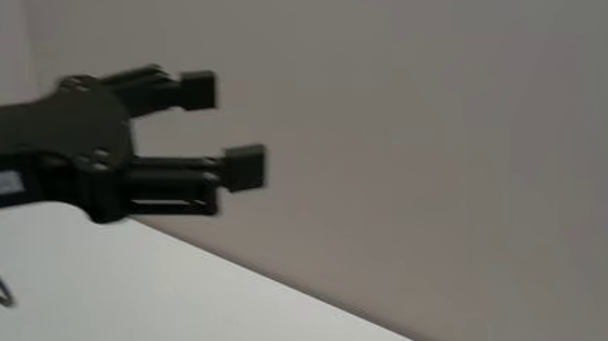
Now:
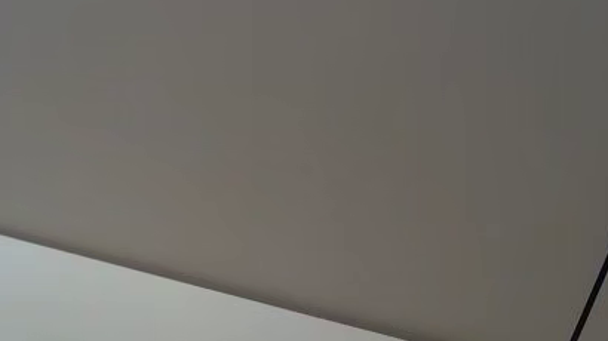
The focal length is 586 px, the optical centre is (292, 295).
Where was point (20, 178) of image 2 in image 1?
[404, 276]
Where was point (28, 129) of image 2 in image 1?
[428, 234]
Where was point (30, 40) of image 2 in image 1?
[456, 154]
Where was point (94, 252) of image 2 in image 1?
out of view
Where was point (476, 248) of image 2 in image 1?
out of view
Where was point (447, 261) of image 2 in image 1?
out of view
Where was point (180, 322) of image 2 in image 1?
out of view
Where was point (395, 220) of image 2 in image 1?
out of view
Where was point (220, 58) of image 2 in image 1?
out of view
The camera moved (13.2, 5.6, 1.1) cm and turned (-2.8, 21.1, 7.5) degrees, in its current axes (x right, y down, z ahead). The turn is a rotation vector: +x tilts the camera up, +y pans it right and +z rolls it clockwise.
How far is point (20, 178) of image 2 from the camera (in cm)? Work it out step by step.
Same point in image 1: (404, 276)
Lens distortion: small
With the camera's turn undone = (404, 276) rotated by (2.8, -21.1, -7.5) degrees = (181, 247)
Disparity in x = 181 - 20 = 161 px
Pixels from centre = 181 - 292 = -111 px
Depth = (focal length * move right - pixels from centre * move ahead) / disparity = (586 * 13.2 - (-111) * 1.1) / 161 = (7735.2 - (-122.1)) / 161 = 7857.3 / 161 = 48.8 cm
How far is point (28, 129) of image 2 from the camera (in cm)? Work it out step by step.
Same point in image 1: (428, 234)
Lens distortion: small
With the camera's turn undone = (428, 234) rotated by (2.8, -21.1, -7.5) degrees = (199, 203)
Disparity in x = 199 - 28 = 171 px
Pixels from centre = 199 - 292 = -93 px
Depth = (focal length * move right - pixels from centre * move ahead) / disparity = (586 * 13.2 - (-93) * 1.1) / 171 = (7735.2 - (-102.3)) / 171 = 7837.5 / 171 = 45.8 cm
